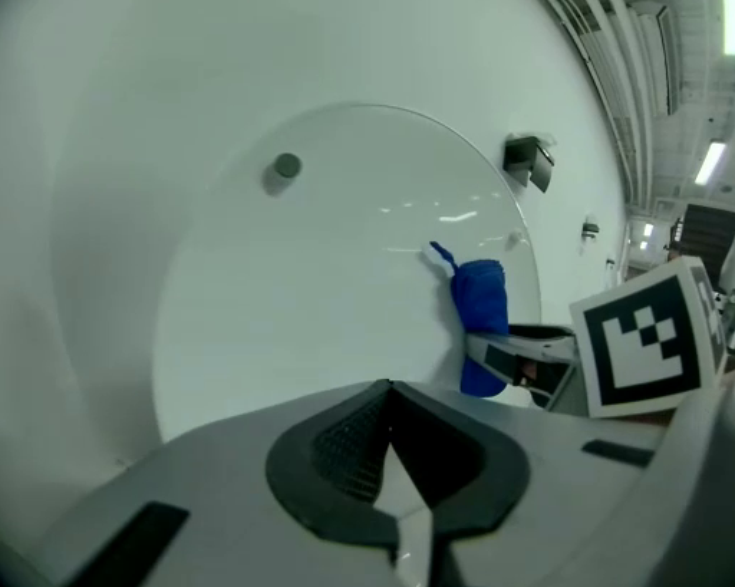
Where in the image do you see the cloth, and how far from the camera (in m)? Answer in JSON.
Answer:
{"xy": [481, 323], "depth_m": 0.186}

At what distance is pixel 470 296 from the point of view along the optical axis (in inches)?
7.26

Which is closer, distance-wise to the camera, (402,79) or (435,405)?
(435,405)

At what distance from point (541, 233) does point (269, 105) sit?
1014mm

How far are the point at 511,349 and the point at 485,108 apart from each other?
2.271 ft

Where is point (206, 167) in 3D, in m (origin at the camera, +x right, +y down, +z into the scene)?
(-0.265, -0.196, 0.273)

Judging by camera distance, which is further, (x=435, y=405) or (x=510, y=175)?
(x=510, y=175)

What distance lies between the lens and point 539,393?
0.122 meters

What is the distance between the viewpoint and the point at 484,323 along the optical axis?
0.186m

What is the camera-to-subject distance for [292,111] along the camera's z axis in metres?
0.293

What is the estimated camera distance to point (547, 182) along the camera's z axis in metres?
0.506

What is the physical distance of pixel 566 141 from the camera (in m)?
0.675

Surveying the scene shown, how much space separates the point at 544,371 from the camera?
11.3cm

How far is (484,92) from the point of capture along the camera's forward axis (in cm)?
42.3

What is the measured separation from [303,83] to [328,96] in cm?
5.1

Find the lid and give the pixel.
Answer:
(345, 282)

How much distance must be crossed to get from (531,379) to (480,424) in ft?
0.328

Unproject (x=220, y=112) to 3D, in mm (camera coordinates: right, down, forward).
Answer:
(-249, -288, 249)
